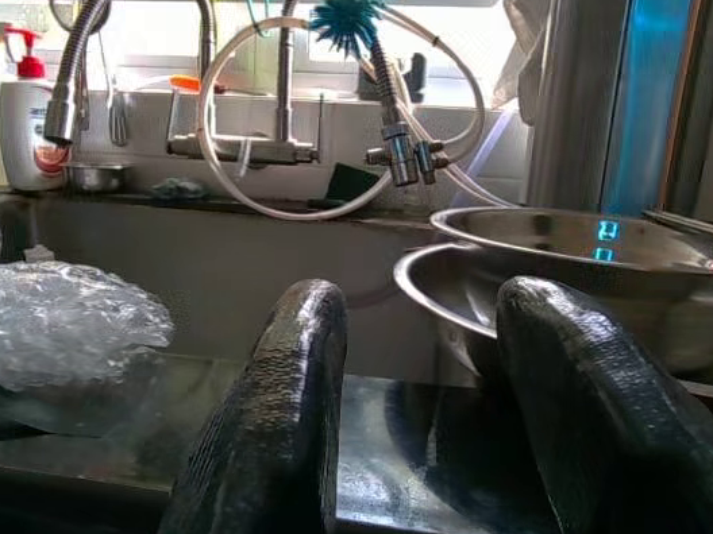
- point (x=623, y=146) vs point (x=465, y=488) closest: point (x=465, y=488)
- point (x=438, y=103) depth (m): 0.642
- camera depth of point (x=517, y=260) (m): 0.187
